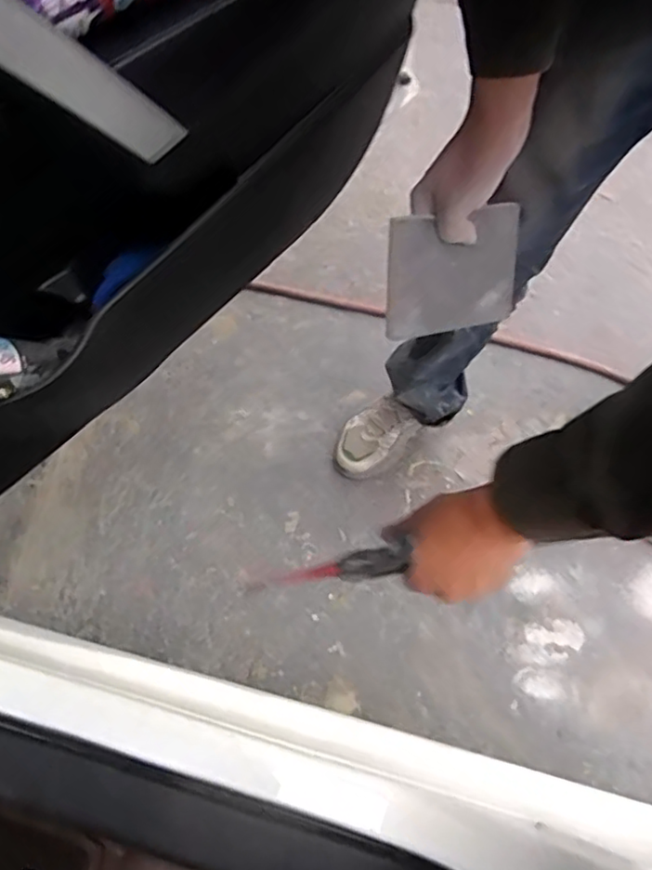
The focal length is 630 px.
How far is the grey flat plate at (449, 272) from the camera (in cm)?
51.7
